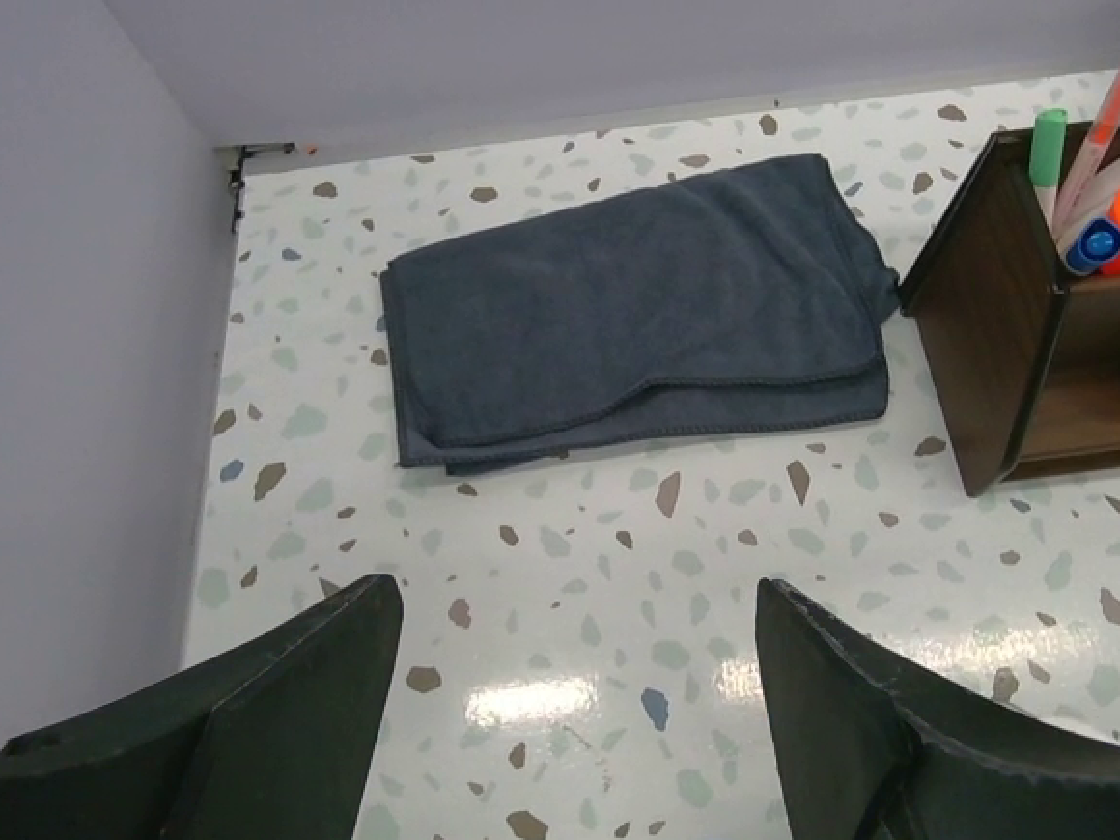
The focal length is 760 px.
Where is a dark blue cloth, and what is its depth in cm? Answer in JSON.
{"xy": [709, 304], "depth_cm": 46.0}
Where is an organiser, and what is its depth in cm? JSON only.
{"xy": [1064, 375], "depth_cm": 39.0}
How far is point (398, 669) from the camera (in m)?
0.40
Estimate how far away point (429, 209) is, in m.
0.52
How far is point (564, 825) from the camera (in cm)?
36.6
